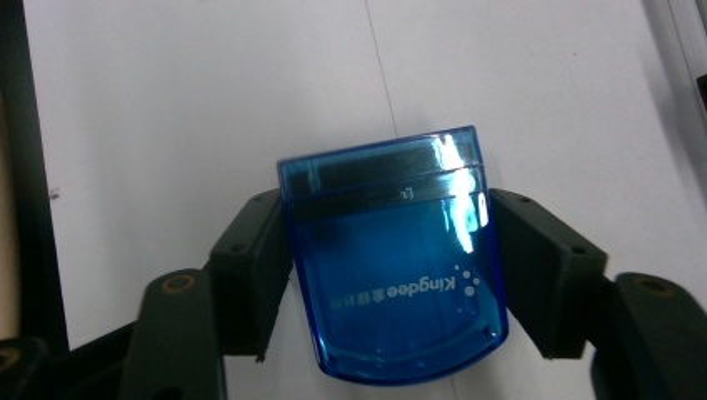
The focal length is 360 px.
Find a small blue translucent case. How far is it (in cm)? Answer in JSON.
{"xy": [386, 204], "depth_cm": 8.7}
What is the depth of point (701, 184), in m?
0.108
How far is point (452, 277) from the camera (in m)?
0.087
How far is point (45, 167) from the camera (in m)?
0.111
